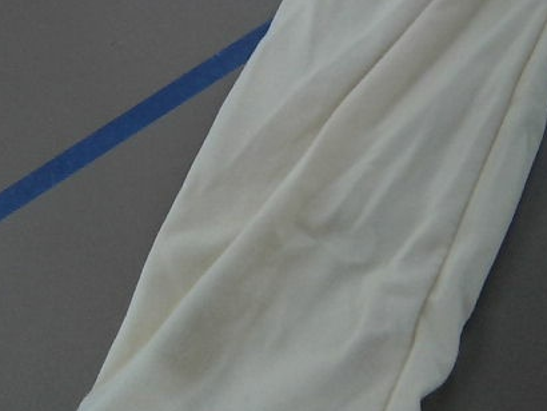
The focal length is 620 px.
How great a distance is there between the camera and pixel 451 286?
19.2cm

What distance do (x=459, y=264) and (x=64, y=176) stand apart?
13.9 centimetres

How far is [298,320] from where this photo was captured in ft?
0.64

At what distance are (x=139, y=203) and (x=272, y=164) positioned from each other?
1.95 inches

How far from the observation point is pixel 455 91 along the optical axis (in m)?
0.21

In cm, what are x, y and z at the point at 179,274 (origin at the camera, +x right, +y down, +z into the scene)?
(-3.1, 2.3, 20.3)

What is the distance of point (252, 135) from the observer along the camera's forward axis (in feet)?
0.70

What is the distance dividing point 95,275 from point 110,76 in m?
0.08

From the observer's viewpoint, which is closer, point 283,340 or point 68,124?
point 283,340

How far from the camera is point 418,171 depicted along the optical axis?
20.4cm

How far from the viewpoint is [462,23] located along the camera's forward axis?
8.52 inches

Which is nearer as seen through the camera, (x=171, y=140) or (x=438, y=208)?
(x=438, y=208)

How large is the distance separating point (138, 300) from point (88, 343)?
0.075ft

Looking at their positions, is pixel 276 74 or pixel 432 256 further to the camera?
pixel 276 74

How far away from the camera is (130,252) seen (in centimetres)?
21.3

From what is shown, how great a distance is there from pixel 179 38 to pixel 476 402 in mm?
162

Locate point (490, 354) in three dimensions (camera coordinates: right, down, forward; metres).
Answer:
(0.064, 0.044, 0.193)

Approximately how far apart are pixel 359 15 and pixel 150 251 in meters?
0.11

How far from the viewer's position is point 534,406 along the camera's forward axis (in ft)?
0.62

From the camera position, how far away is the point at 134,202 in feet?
0.72

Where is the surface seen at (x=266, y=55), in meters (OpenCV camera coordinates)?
(-0.003, -0.054, 0.222)
